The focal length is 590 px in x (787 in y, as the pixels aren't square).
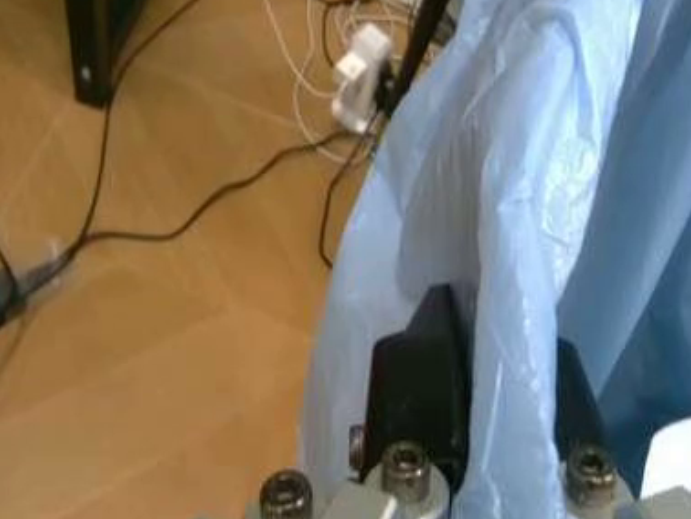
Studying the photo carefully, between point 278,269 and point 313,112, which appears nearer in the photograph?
point 278,269

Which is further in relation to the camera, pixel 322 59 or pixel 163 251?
pixel 322 59

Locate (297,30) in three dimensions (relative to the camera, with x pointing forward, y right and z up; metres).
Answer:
(1.459, -0.108, 0.402)

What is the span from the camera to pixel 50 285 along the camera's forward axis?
979mm

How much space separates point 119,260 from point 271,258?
0.817ft

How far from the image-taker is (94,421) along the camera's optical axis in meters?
0.887

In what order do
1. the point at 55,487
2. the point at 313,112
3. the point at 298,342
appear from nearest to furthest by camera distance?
the point at 55,487
the point at 298,342
the point at 313,112

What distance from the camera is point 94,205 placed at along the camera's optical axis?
107.2 centimetres

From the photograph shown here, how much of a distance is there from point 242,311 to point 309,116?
0.426 meters

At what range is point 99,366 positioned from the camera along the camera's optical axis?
3.051 ft

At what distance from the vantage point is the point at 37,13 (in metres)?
1.272

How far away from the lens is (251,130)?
125.7 centimetres

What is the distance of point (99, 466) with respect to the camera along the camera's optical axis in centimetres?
85.7

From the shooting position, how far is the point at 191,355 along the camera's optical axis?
0.973 meters

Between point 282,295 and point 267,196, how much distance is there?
17.8 cm

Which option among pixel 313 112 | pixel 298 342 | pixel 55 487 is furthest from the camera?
pixel 313 112

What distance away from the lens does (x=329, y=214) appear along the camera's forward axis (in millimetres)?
1195

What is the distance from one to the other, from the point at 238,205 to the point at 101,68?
296mm

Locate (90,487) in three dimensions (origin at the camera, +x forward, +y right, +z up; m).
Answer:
(0.840, -0.346, -0.236)

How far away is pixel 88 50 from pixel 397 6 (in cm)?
81.6

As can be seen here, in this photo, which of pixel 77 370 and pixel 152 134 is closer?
pixel 77 370

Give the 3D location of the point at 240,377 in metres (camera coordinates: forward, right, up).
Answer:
(0.972, -0.166, -0.144)

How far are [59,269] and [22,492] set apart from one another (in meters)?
0.281
